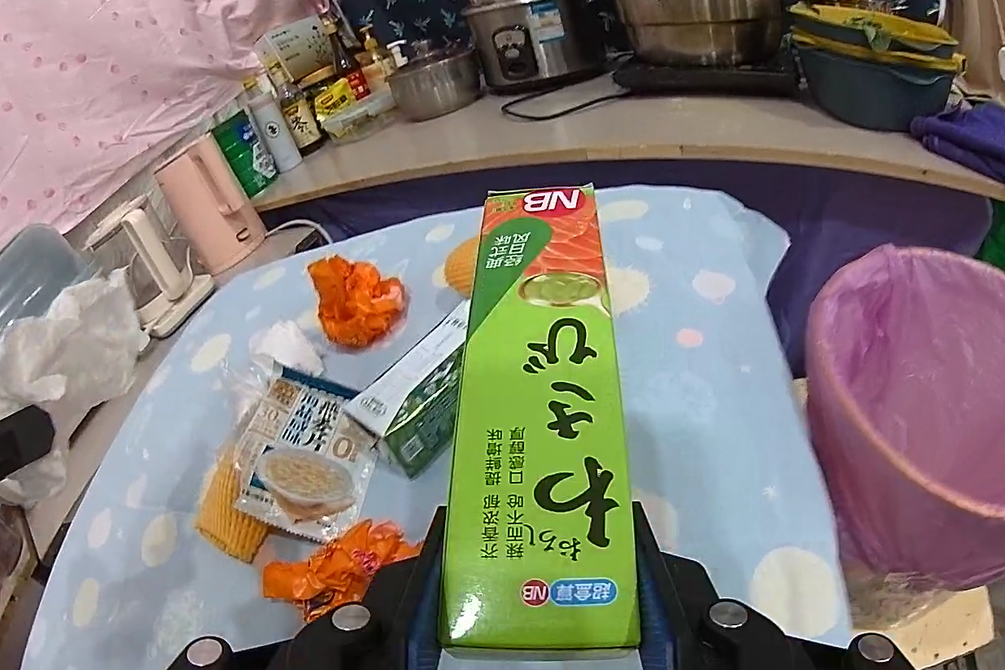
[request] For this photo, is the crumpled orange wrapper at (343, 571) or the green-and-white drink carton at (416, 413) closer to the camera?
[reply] Looks like the crumpled orange wrapper.
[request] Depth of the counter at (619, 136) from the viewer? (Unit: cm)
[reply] Roughly 54.8 centimetres from the viewpoint.
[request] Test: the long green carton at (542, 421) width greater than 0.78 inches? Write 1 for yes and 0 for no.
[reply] 1
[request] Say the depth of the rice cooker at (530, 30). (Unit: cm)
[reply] Close to 70.2 centimetres.
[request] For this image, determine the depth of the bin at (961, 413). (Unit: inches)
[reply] I'd estimate 12.7 inches.
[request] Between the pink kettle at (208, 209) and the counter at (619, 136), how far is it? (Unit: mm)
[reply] Around 688 millimetres.
